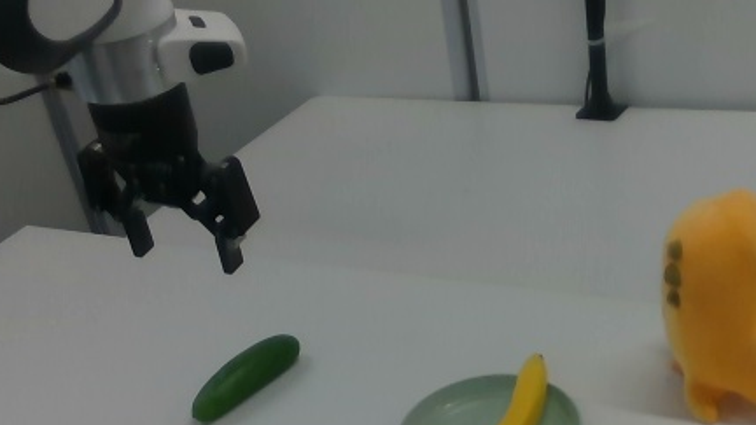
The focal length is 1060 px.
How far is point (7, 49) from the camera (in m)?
0.661
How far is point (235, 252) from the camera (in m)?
0.884
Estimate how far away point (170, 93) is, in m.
0.813
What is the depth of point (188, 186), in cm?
84.7
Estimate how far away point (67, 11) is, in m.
0.675
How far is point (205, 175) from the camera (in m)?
0.841
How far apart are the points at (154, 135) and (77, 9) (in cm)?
13.8
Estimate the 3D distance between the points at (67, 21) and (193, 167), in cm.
18.4
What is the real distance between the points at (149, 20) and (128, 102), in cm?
6.7
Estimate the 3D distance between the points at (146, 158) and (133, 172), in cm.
5.2
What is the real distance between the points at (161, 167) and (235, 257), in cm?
9.5
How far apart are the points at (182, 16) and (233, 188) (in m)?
0.135
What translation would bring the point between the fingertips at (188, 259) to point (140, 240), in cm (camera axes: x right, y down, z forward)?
-4.2, -1.7, 0.4
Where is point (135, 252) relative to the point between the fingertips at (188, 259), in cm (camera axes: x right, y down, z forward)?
-4.7, -0.6, 0.5
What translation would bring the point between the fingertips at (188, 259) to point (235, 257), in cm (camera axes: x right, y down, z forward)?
4.8, 0.1, -3.4
